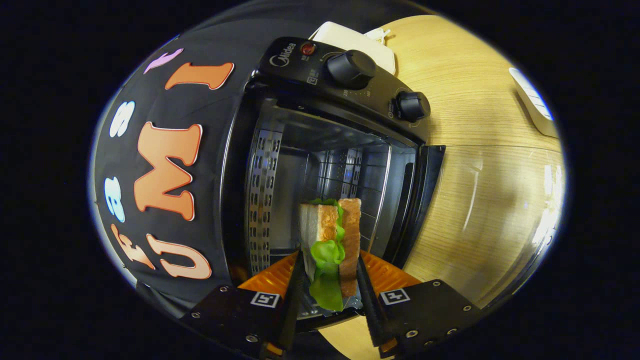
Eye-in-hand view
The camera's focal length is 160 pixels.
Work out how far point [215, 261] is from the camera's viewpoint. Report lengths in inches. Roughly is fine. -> 20 in.
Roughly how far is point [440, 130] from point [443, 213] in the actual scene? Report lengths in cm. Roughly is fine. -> 11 cm.
